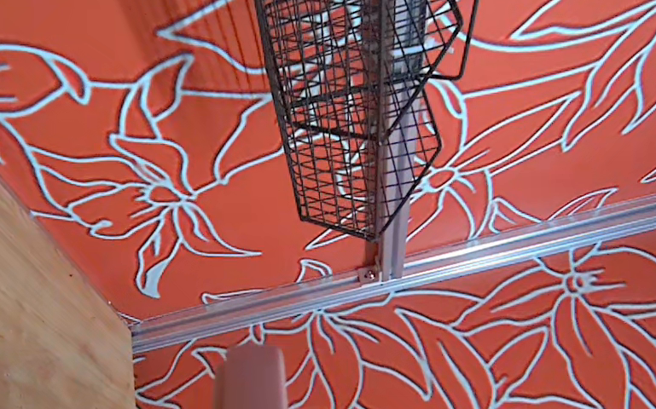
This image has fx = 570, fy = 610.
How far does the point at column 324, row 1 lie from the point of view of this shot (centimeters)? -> 50.8 cm
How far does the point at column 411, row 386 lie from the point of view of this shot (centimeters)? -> 79.8 cm
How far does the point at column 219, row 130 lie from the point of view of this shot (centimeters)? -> 59.1 cm
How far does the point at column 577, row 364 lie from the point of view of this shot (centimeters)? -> 80.3 cm
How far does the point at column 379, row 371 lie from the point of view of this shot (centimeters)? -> 81.2 cm
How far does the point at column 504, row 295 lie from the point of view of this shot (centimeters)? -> 86.3 cm
